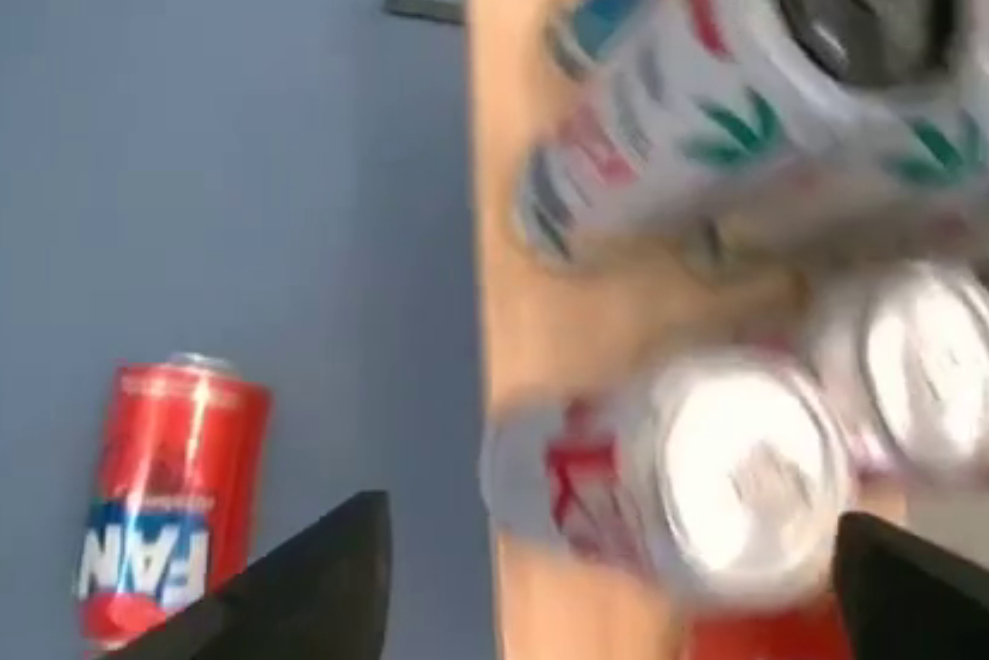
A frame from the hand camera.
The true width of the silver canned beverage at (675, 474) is 0.052 meters.
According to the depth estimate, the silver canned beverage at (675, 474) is 0.168 meters from the camera.
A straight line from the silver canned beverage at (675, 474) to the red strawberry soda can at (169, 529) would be 0.227 meters long.
